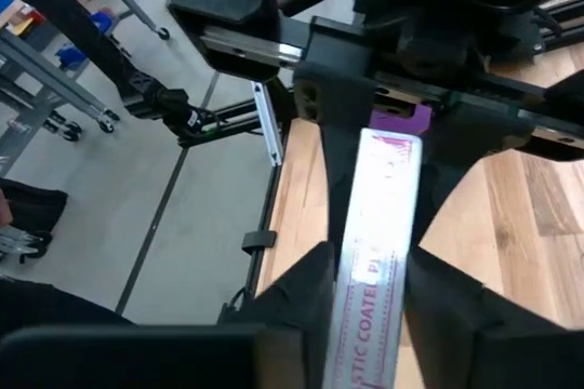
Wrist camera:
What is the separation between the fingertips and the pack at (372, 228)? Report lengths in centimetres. About 1.3 cm from the pack at (372, 228).
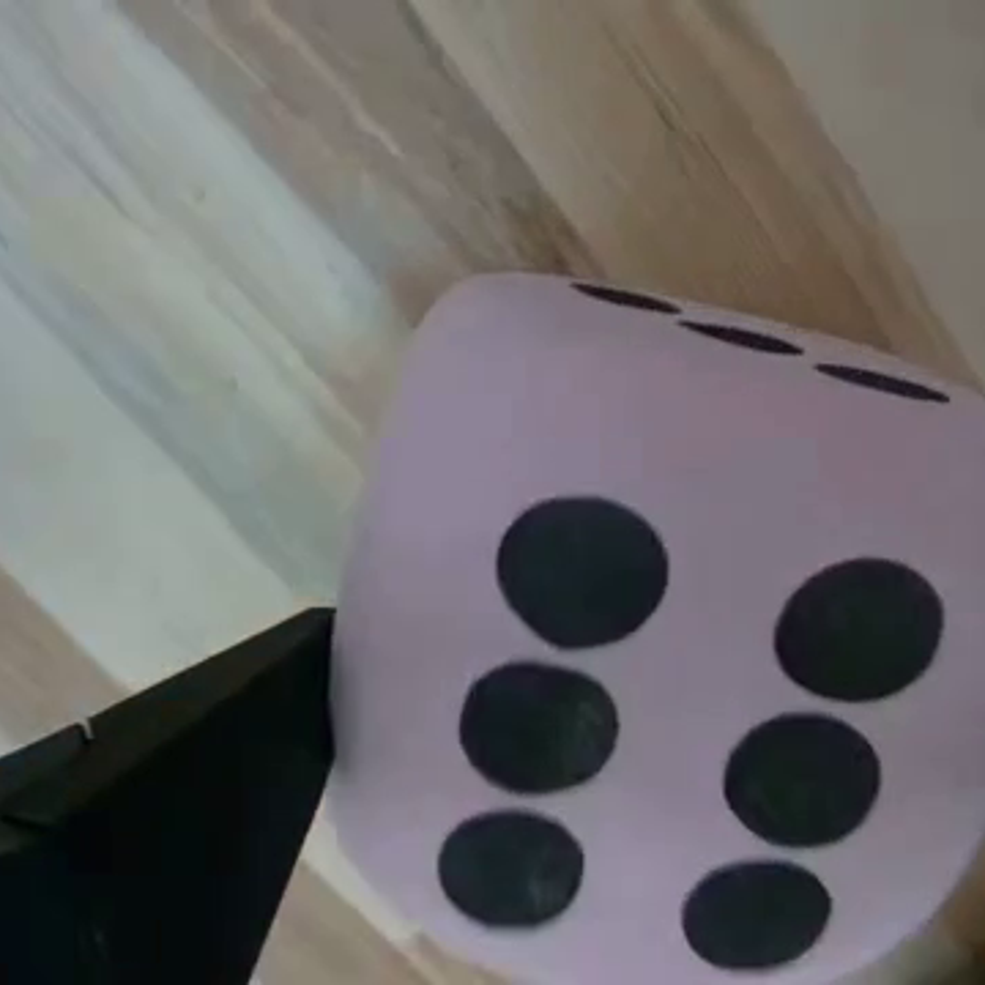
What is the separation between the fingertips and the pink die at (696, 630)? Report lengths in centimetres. About 2.3 cm from the pink die at (696, 630).
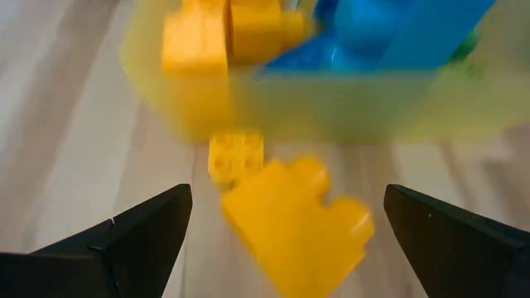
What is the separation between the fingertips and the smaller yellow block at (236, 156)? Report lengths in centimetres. About 5.5 cm from the smaller yellow block at (236, 156).
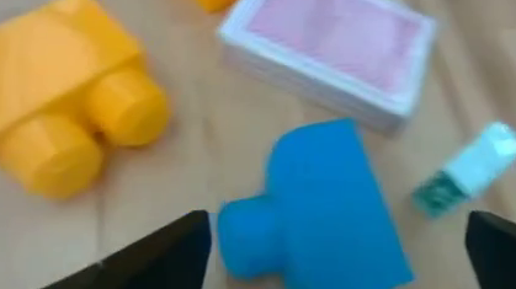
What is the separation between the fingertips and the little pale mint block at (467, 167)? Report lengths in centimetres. About 7.0 cm from the little pale mint block at (467, 167).
